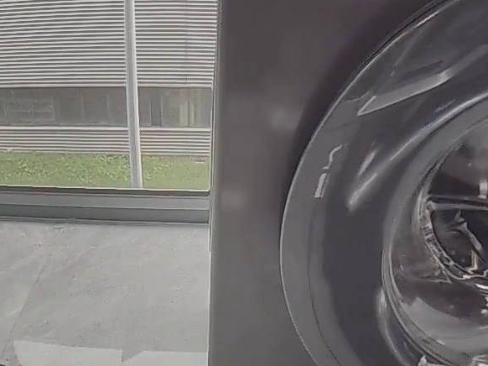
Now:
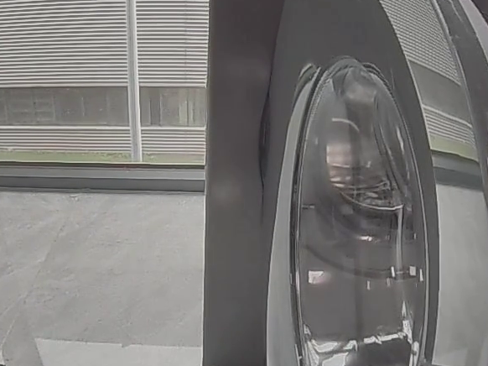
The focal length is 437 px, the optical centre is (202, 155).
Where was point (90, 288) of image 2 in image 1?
[73, 347]
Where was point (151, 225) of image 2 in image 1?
[146, 264]
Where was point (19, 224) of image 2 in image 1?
out of view
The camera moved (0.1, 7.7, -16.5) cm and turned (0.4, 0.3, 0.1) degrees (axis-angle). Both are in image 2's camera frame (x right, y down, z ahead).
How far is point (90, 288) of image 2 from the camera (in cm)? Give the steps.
In image 1: (73, 347)
Lens distortion: too large to triangulate
Estimated depth ≈ 93.8 cm
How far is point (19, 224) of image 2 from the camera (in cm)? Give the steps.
In image 1: out of view, so can't triangulate
Estimated depth ≈ 117.1 cm
